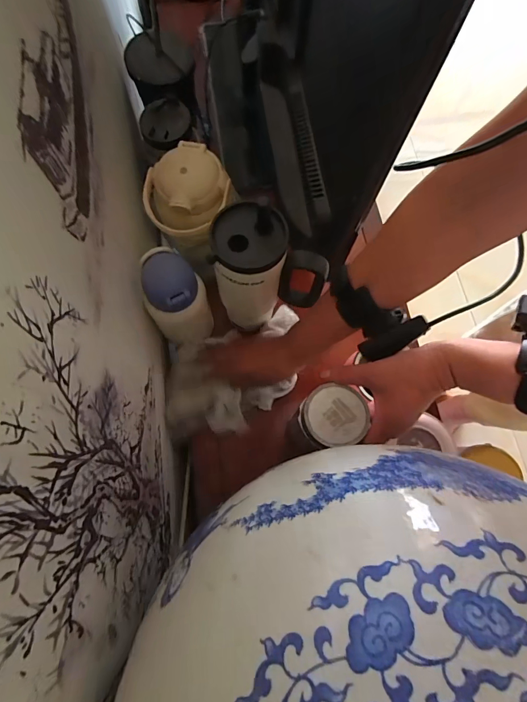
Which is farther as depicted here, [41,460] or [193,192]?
[193,192]

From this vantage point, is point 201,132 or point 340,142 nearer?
point 340,142

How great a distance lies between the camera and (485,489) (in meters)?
0.19

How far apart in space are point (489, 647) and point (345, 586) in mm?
51

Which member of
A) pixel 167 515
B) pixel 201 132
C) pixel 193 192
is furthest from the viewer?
pixel 201 132

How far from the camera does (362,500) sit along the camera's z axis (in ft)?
0.60

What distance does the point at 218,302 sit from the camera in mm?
573

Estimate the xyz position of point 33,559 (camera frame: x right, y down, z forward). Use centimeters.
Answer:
(-11.7, 10.6, 17.7)

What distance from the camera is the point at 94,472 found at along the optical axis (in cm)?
25.9

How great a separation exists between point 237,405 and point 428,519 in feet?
1.15

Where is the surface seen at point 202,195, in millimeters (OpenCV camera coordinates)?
(-73, -183, 412)

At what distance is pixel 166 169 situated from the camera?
402 mm

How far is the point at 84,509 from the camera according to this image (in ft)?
0.77

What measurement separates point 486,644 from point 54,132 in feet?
1.26

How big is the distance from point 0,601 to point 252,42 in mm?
816

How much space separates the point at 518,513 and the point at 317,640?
114 millimetres

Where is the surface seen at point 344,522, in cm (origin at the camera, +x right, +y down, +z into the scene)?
(3.9, 8.2, 17.5)

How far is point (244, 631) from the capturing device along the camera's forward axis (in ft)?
0.50

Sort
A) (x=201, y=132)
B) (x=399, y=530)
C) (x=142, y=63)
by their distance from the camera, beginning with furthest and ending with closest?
1. (x=201, y=132)
2. (x=142, y=63)
3. (x=399, y=530)

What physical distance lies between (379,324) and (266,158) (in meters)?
0.56

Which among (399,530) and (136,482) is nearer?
(399,530)

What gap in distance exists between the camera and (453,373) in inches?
12.57

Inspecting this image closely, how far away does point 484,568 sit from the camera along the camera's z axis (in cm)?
15.3
